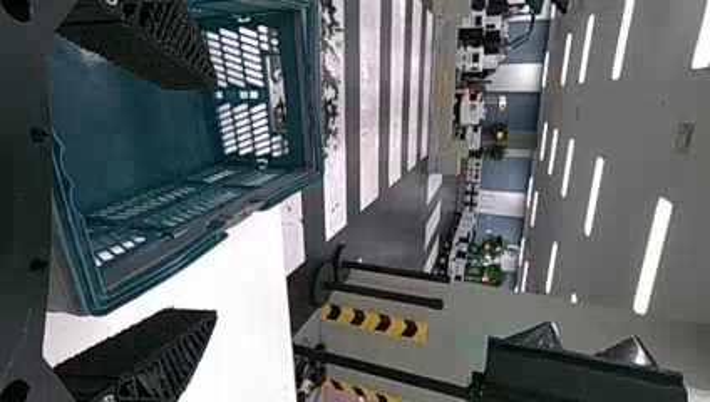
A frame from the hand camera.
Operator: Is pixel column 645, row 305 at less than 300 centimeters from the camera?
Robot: No
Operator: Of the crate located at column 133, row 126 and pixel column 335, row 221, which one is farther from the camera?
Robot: pixel column 335, row 221
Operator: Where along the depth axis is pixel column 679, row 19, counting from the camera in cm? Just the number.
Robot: 358
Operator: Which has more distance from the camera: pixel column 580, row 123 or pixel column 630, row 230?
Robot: pixel column 580, row 123
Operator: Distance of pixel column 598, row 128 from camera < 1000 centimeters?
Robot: Yes
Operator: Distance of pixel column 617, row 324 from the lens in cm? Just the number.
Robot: 250
